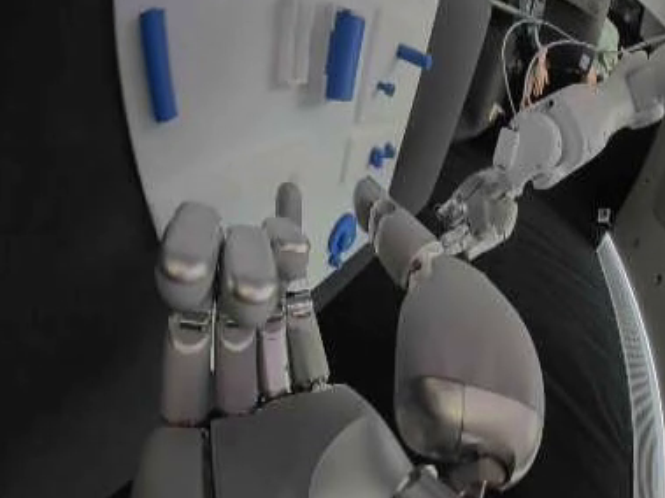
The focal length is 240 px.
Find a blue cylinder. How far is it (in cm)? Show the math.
Pixel: (346, 37)
Endpoints: (337, 98), (350, 11)
Size in pixels = √((350 − 337)² + (98 − 11)²) = 88 px
Physical size ≈ 5.9 cm
Depth = focal length × physical size / size in pixels = 240 × 5.9 / 88 = 16.1 cm
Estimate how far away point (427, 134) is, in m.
0.491
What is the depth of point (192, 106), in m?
0.125
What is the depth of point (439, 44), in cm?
33.2
